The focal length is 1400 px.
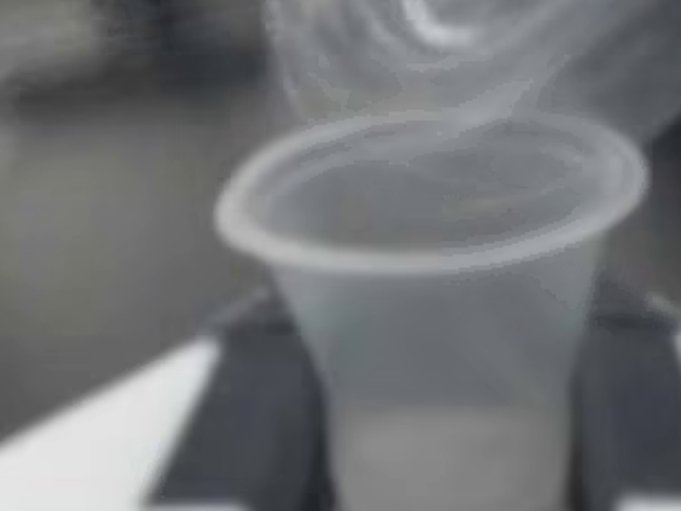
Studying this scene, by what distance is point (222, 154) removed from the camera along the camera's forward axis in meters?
0.577

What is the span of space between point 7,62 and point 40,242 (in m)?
0.206

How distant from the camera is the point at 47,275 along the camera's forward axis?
0.523 meters

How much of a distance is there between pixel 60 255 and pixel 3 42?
0.266 meters

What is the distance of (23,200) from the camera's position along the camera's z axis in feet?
1.939

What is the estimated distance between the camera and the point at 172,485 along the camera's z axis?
0.077 meters

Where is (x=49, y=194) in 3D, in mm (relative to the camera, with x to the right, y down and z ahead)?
(-120, -25, 591)

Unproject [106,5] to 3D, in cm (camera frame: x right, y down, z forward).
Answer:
(-12.8, -13.8, 79.0)

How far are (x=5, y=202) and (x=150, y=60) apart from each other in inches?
5.13

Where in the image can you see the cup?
[438, 334]

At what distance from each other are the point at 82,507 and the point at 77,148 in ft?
1.847

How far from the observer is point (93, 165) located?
604 mm

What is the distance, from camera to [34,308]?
0.502m

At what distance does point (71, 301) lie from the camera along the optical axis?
50.0 cm

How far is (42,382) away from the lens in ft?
1.487
